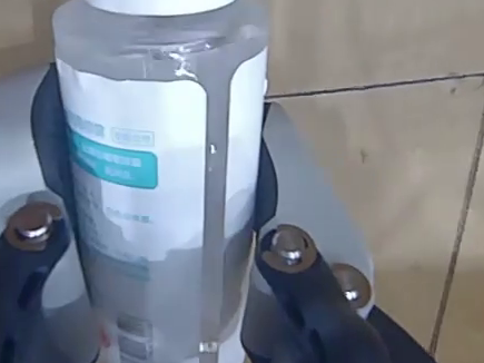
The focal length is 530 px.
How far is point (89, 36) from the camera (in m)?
0.098
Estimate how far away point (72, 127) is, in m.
0.109
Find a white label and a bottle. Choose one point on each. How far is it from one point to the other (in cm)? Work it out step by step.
White label: at (138, 136), depth: about 9.9 cm
Bottle: at (163, 50), depth: about 9.3 cm
Offset across the image: about 1.6 cm
Depth offset = 9.9 - 9.3 = 0.6 cm
Straight-line distance = sqrt(offset across the image^2 + depth offset^2) = sqrt(1.6^2 + 0.6^2) = 1.7 cm
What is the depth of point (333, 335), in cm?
7.8
